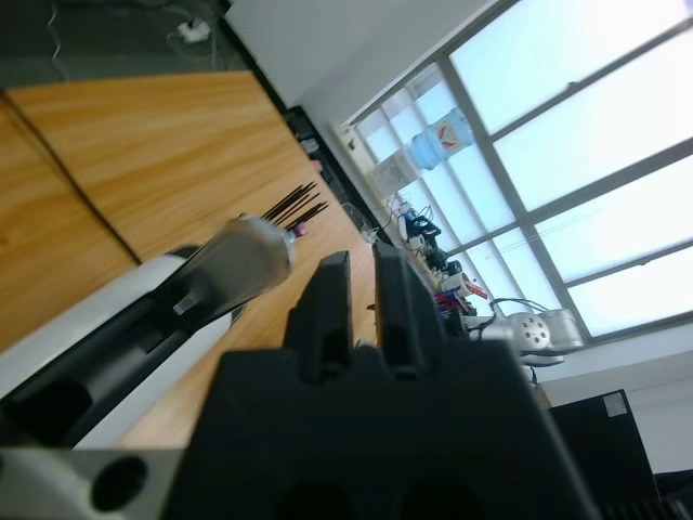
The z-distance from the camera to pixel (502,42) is 1.7 m.
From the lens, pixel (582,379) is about 2.5 m away.
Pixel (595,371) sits 2.5 m from the camera.
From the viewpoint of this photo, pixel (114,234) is 0.5 m away.
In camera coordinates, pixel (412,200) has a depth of 2.4 m.
